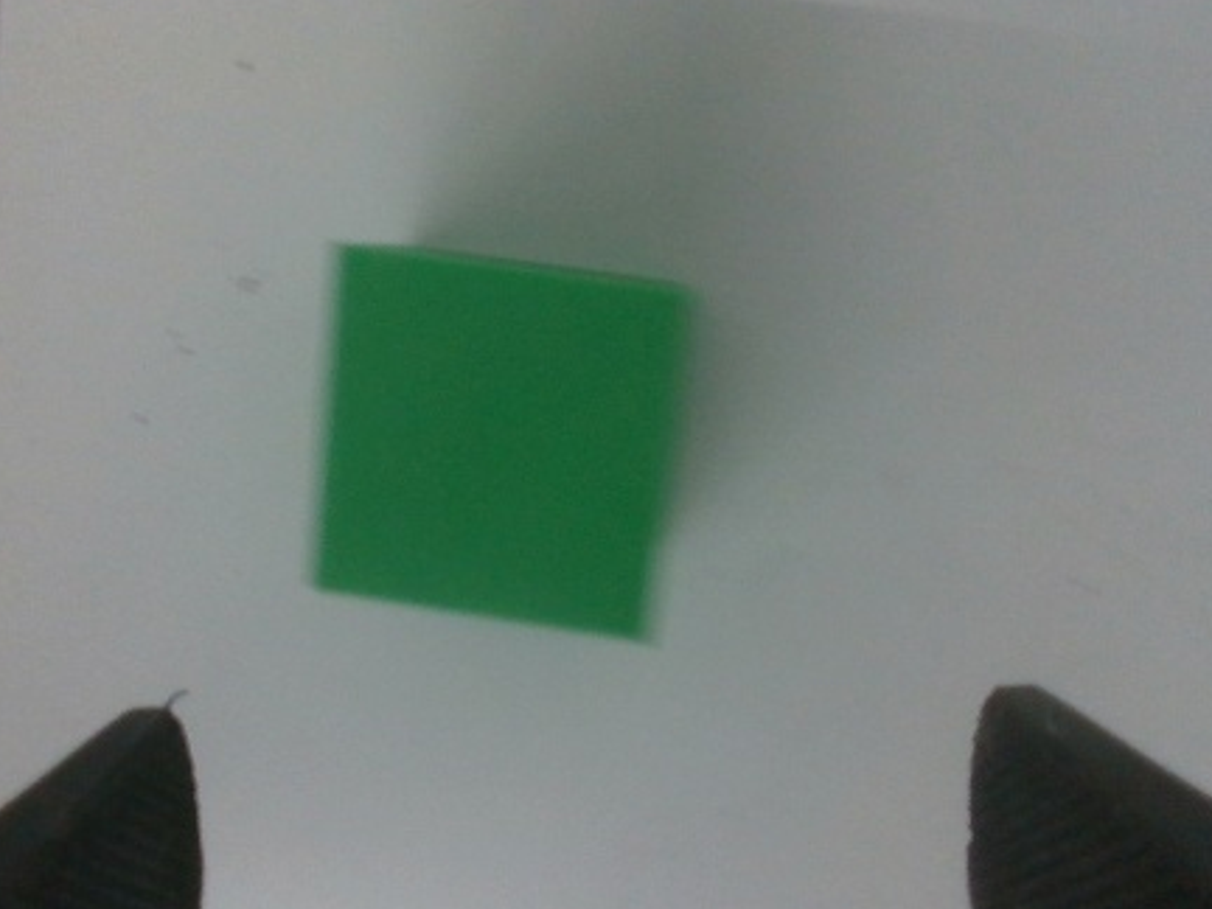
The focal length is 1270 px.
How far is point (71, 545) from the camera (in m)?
0.246
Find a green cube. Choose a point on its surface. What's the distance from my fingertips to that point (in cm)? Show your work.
Where the fingertips would meet: pixel (592, 782), depth ≈ 11.9 cm
Green cube: pixel (503, 436), depth ≈ 18.4 cm
Forward = object depth − fingertip depth = 18.4 − 11.9 = 6.5 cm
Right of the fingertips ≈ -1.1 cm
Down from the fingertips ≈ -3.5 cm
Straight-line distance = √(forward² + right² + down²) = √(6.5² + (-1.1)² + (-3.5)²) = 7.5 cm
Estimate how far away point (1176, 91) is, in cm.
21.3
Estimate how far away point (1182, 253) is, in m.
0.217
